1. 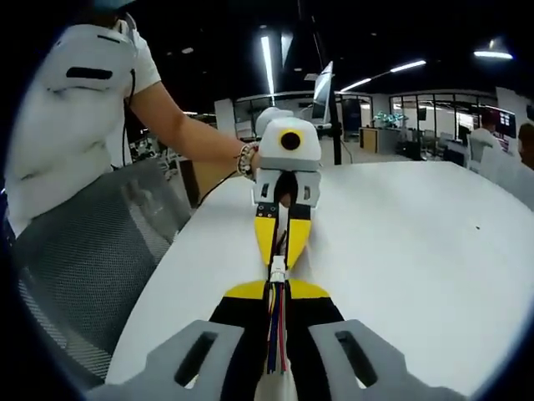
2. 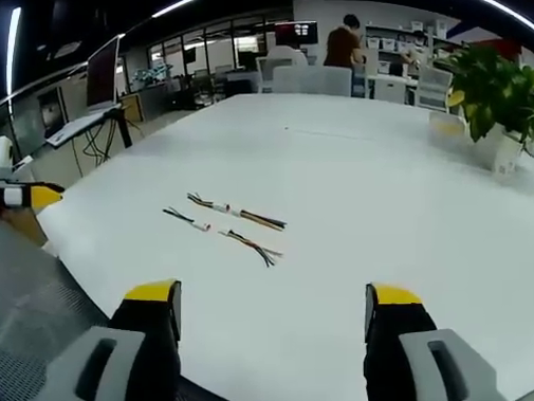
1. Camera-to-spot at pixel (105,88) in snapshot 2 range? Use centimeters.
54.9 centimetres
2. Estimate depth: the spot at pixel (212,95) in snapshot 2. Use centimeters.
498.9 centimetres
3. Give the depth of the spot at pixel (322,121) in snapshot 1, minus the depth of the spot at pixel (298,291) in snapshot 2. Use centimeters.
35.5 centimetres
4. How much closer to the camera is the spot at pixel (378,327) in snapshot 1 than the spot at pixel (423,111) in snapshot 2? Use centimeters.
67.7 centimetres
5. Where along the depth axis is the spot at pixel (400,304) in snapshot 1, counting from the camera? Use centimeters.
12.4 centimetres
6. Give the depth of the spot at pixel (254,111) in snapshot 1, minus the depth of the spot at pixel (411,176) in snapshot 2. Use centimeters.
521.5 centimetres
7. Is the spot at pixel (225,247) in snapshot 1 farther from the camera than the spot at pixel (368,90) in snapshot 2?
no
